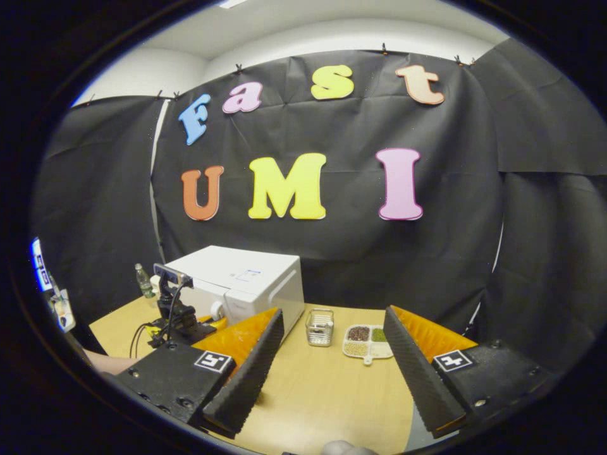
I'd like the distance from the camera to point (313,230). Use mm. A rough figure will do. 836
Distance from camera to point (329,198): does it exceed 400 mm? Reply YES or NO. YES
Point (315,373) further away than point (367,281)? Reply YES or NO. NO
How far is point (329,198) to point (269,88) (mm)? A rough figure will do. 724
How far do you reckon point (313,230) is from point (367,281) (mm)? A rough figure will do. 331
Can you estimate how far point (315,373) is from point (255,99) (mm)? A rough figure will do. 1270
Let me know the depth of point (389,199). Use mm. A rough figure will do. 703
